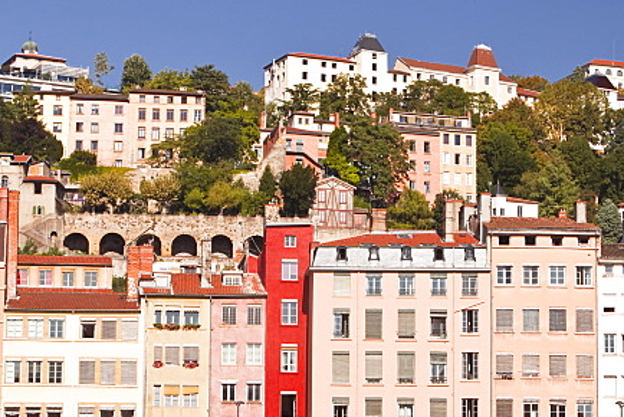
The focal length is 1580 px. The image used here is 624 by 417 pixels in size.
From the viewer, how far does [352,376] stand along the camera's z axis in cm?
7136

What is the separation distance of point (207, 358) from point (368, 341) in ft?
24.8

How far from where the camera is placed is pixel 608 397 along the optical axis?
72121 millimetres

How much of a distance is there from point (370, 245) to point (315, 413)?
845 centimetres

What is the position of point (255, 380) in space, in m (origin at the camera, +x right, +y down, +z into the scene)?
(-2.64, 7.99, 73.43)

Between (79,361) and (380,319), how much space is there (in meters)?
13.9

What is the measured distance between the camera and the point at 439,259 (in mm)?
73264

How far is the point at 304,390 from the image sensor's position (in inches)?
2889

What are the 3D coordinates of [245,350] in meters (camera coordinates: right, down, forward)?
(-3.11, 6.60, 73.64)

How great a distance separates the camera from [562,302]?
7267 centimetres

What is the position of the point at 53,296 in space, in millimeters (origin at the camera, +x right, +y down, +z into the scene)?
(-12070, 4151, 74431)

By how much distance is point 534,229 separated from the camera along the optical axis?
241 ft

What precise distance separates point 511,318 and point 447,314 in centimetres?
293

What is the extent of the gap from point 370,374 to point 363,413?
1.82 meters

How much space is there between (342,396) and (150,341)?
9369 millimetres

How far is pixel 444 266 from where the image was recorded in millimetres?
73051

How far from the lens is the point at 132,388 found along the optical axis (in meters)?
72.5

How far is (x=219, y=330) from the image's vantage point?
2903 inches
